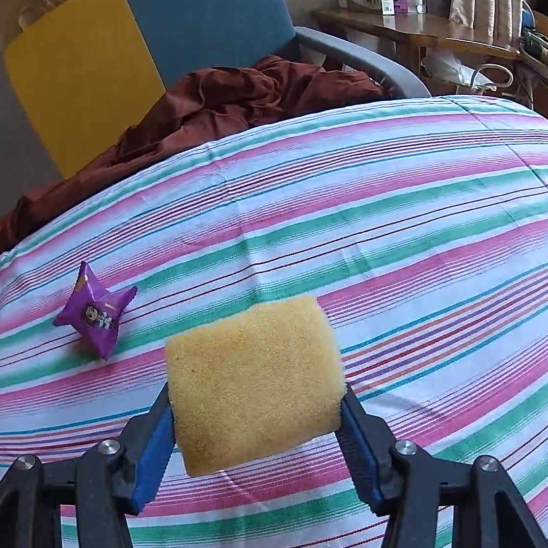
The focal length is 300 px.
### distance camera the striped cloth @ column 479, row 271
A: 24 in
B: 13 in
C: 4 in
D: 7 in
D: 7 in

### Across, is the sponge @ column 256, row 381 bigger than 1.5 in?
A: Yes
B: No
A: Yes

### So how far away from us is the maroon cloth @ column 214, row 102 in this picture?
A: 11 in
B: 23 in
C: 16 in
D: 7 in
C: 16 in

